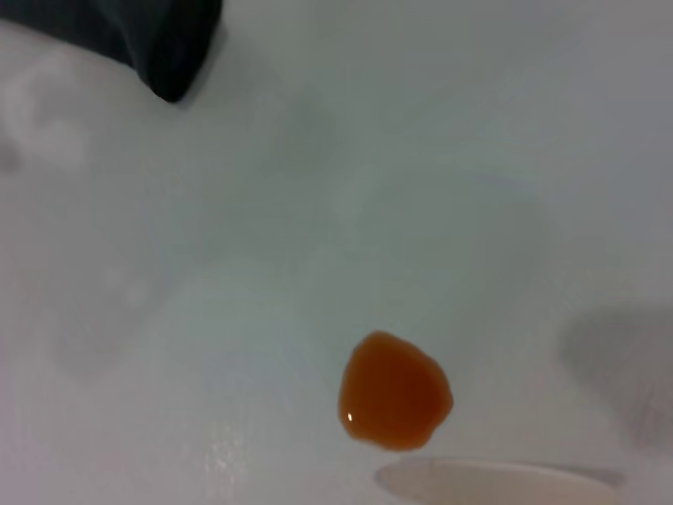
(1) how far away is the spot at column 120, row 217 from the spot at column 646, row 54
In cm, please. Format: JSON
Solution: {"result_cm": 22.6}
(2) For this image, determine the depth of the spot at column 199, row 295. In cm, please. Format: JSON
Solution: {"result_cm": 25.5}
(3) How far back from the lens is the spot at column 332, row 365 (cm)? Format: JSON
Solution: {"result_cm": 24.4}
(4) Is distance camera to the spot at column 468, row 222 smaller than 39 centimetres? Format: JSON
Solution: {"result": true}
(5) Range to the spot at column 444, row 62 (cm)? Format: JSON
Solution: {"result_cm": 26.9}
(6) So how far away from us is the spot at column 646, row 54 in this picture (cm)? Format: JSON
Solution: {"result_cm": 26.2}
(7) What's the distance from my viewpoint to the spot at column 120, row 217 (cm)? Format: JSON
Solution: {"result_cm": 26.6}
